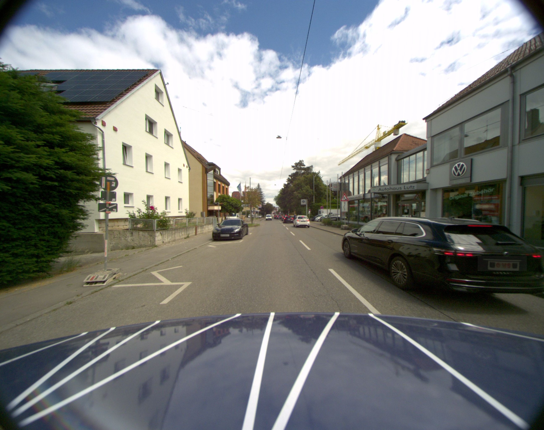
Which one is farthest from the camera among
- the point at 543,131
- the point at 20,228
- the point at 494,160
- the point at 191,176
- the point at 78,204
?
the point at 191,176

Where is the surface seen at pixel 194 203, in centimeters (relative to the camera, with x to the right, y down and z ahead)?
(-1026, -177, 2491)

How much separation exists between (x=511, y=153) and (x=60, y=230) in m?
15.8

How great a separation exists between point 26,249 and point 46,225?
0.59 metres

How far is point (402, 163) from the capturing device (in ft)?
51.4

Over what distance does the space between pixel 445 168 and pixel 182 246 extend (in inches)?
617

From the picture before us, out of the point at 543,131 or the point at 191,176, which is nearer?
the point at 543,131

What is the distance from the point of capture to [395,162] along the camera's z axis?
15706 mm

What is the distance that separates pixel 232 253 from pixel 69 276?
5106 millimetres

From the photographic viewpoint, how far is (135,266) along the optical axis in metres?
6.64

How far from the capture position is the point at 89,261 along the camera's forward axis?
787 centimetres

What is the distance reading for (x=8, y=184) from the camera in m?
3.44

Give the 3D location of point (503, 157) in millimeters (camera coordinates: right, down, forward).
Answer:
(9876, -2573, 8199)

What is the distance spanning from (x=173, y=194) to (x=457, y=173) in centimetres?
1934

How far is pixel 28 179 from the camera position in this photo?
3.82m

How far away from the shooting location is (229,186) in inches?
1479

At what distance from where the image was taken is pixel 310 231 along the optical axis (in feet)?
53.4

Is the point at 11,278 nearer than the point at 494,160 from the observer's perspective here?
Yes

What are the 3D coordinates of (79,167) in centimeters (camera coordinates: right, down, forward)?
(-456, -118, 450)

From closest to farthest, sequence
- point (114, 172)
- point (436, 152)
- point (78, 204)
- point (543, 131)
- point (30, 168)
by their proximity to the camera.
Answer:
point (30, 168) < point (78, 204) < point (543, 131) < point (114, 172) < point (436, 152)

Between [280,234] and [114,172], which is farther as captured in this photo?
[280,234]

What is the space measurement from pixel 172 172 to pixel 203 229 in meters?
5.51

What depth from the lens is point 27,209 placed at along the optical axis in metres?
4.03
